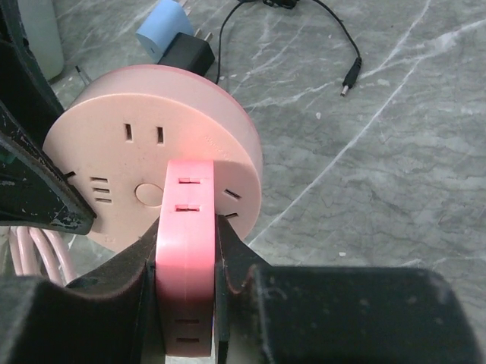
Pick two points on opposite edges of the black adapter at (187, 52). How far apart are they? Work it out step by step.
Actual size ≈ 4.3 cm
Opposite edges: (167, 47), (214, 60)
Apparent size = sqrt((214 - 167)^2 + (60 - 47)^2) = 49 px
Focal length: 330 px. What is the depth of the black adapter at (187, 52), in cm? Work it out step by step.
Depth = focal length * actual size / apparent size = 330 * 4.3 / 49 = 29.0 cm
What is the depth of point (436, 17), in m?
0.256
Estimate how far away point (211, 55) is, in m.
0.296
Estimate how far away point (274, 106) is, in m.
0.274
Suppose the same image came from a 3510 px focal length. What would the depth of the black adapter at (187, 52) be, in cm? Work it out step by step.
Depth = focal length * actual size / apparent size = 3510 * 4.3 / 49 = 308.0 cm
